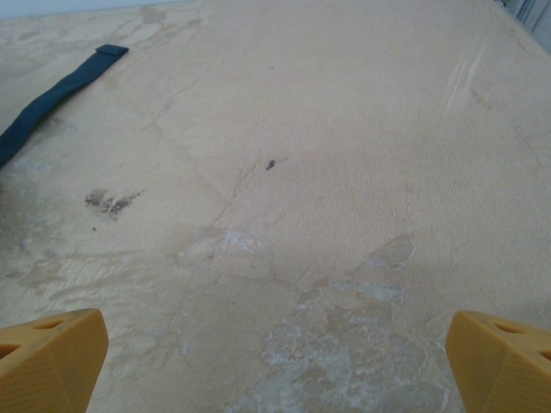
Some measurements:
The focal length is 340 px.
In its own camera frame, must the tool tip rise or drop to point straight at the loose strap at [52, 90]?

It has to go up to point at the loose strap at [52, 90].

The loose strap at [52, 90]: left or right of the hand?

I'd say left.

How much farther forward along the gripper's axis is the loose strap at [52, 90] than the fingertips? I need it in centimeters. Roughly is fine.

21 centimeters.

